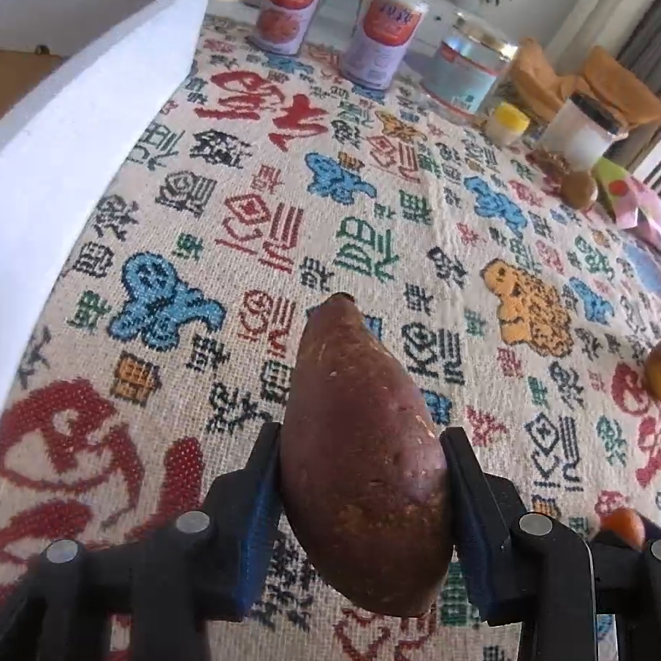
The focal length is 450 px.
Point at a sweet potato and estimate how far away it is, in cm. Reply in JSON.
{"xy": [364, 469], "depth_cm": 9.2}
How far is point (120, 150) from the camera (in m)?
0.24
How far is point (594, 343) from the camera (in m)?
0.35
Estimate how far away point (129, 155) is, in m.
0.27
